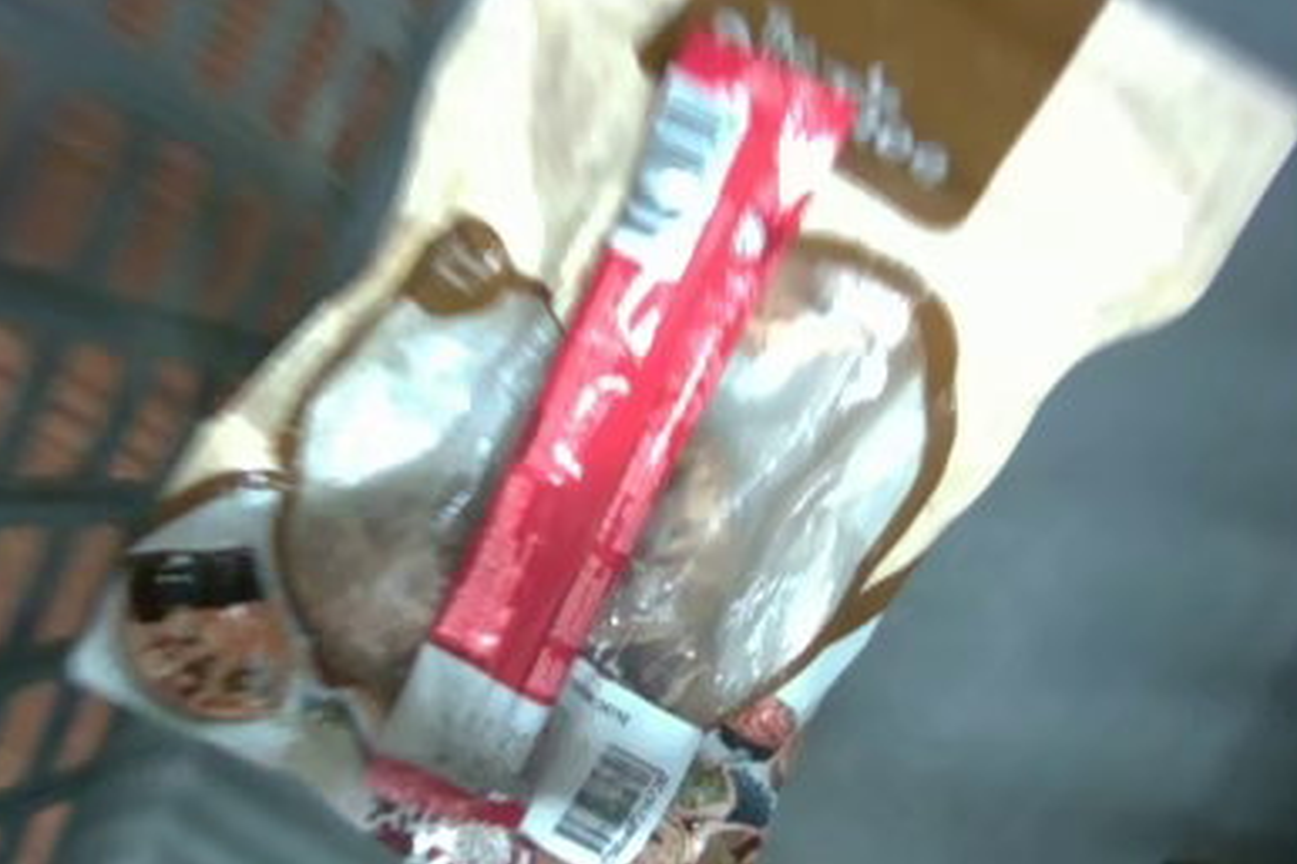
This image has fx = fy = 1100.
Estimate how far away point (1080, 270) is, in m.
0.207
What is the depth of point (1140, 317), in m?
0.208
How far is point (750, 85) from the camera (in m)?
0.200
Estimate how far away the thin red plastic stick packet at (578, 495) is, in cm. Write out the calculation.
Physical size: about 15.0 cm
Opposite edges: (451, 777), (776, 61)
Size in pixels = sqrt((776 - 451)^2 + (777 - 61)^2) = 786 px
Depth = focal length * physical size / size in pixels = 1100 * 15.0 / 786 = 21.0 cm
